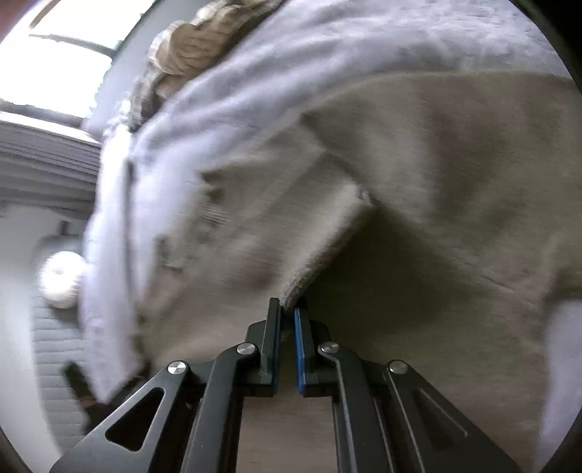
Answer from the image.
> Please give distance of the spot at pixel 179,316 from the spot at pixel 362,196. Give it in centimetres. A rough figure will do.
24 cm
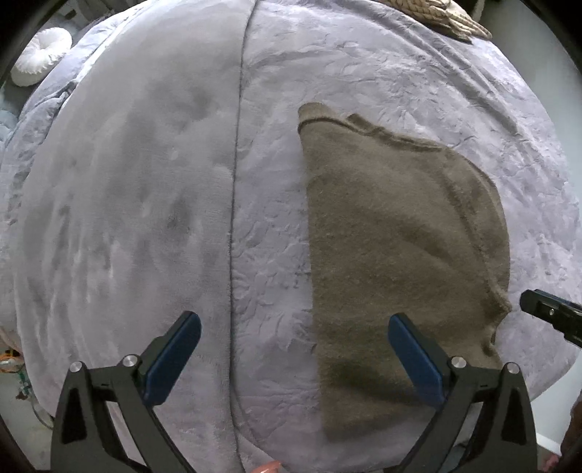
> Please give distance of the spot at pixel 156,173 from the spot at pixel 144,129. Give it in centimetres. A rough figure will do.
7 cm
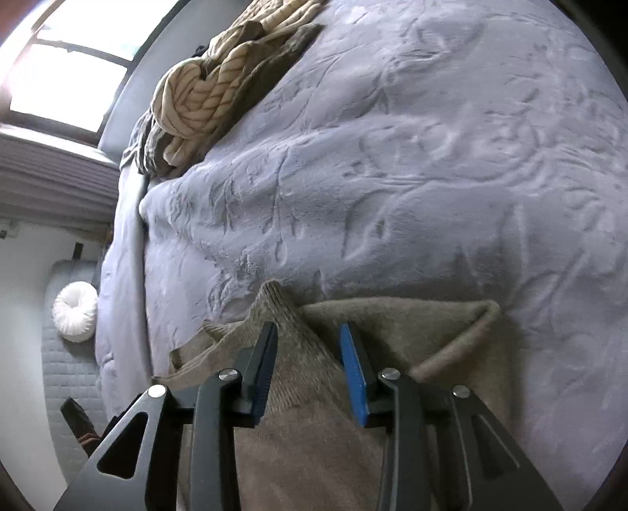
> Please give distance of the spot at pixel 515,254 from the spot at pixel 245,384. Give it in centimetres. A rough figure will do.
12 cm
